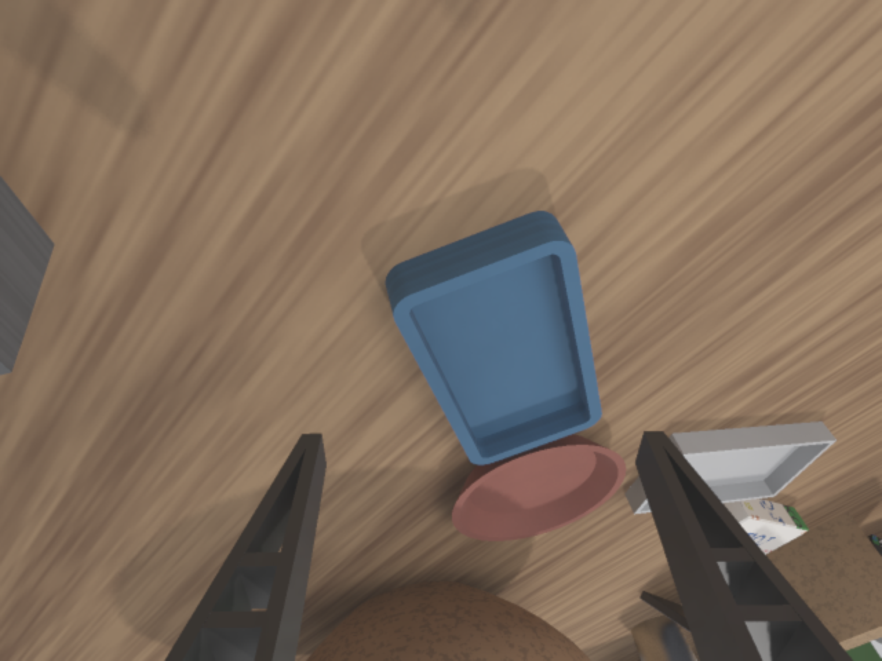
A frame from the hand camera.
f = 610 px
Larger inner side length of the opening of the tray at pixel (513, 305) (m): 0.078
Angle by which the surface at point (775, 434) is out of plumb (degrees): 0
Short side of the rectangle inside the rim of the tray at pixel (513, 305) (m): 0.038
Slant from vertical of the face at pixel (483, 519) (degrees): 37
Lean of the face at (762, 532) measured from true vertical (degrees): 90
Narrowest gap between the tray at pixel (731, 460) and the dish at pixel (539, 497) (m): 0.020
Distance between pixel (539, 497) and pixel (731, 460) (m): 0.091
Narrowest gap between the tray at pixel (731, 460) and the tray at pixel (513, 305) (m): 0.059
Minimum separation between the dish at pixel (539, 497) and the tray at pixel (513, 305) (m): 0.005
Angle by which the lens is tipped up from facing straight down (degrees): 48
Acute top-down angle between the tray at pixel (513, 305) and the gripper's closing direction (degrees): 73
